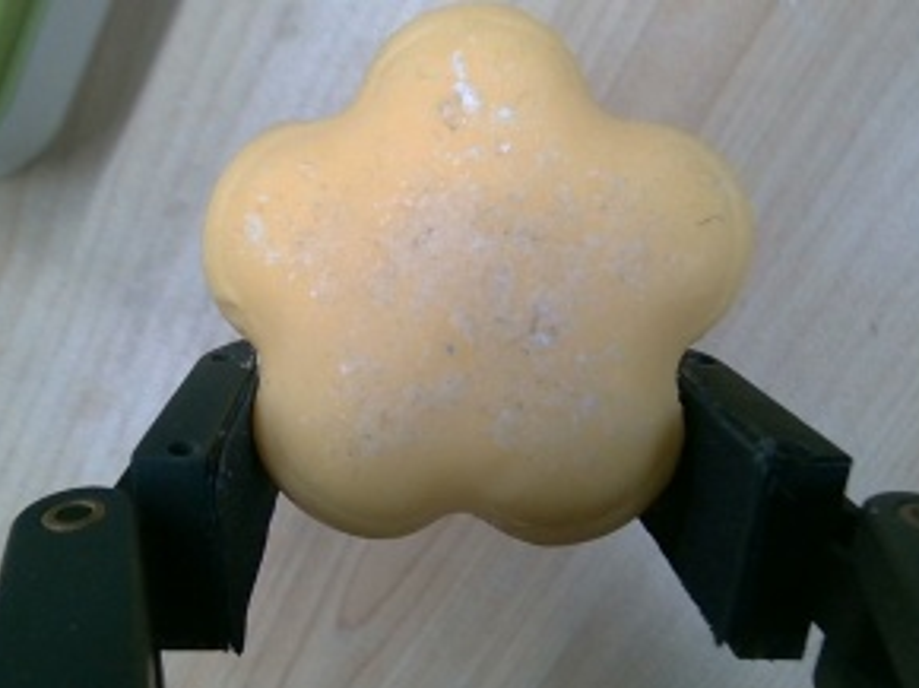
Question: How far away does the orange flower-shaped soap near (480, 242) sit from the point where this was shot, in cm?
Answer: 6.9

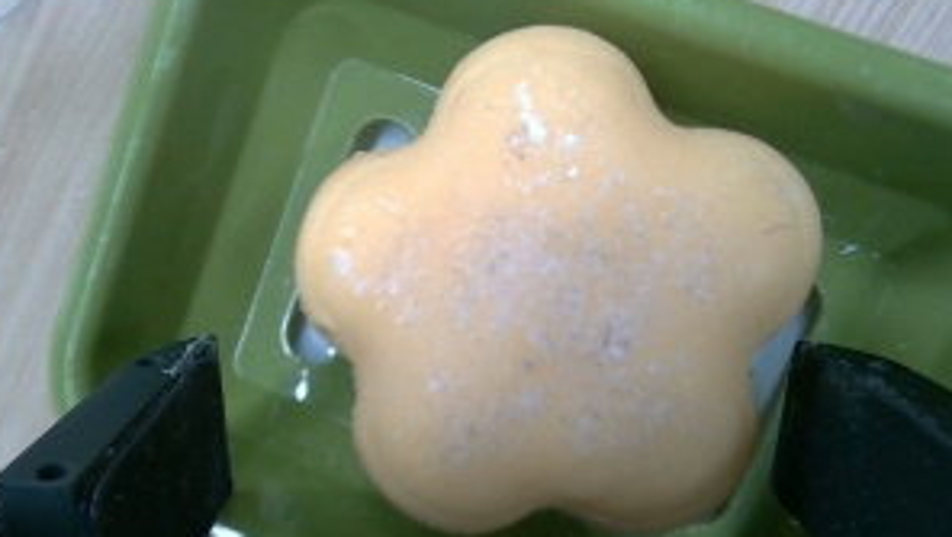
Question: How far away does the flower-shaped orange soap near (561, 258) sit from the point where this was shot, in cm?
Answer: 7.5

